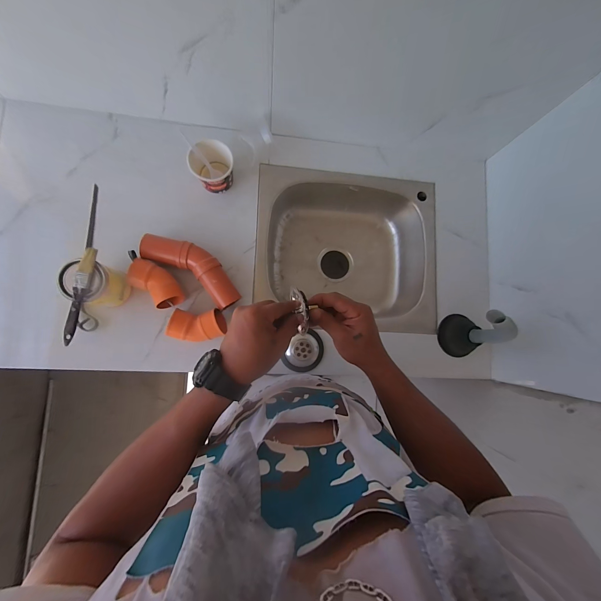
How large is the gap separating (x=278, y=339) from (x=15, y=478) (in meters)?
1.44

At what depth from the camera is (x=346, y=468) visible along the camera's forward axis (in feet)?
0.86

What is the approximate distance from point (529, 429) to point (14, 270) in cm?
122.2

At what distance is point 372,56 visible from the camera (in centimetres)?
64.2

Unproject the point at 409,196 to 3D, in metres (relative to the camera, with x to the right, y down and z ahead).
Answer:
(0.294, -0.279, 0.738)

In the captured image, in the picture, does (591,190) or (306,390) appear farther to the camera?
(591,190)

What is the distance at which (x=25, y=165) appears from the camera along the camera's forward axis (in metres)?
0.67

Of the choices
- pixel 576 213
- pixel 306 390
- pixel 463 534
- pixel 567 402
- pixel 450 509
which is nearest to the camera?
pixel 463 534

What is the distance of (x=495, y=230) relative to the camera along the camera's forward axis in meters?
0.74

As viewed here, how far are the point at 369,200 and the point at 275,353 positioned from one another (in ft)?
2.06

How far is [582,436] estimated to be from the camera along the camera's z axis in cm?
51.5

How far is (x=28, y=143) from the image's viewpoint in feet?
2.18

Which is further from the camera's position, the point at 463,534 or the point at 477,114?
the point at 477,114

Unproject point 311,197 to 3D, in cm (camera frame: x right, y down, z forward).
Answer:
(3.3, -30.5, 81.2)

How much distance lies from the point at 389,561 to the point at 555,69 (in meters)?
0.98

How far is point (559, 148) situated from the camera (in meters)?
0.61

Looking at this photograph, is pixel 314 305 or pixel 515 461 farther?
pixel 515 461

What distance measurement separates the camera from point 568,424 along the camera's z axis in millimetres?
538

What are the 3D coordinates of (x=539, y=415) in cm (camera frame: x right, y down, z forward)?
(52.8, 25.4, 59.4)

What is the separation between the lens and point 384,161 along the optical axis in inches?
28.98

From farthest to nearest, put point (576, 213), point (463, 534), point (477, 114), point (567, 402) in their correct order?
point (477, 114) > point (576, 213) > point (567, 402) > point (463, 534)

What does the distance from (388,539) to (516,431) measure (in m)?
0.66

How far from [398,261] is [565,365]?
0.45 m
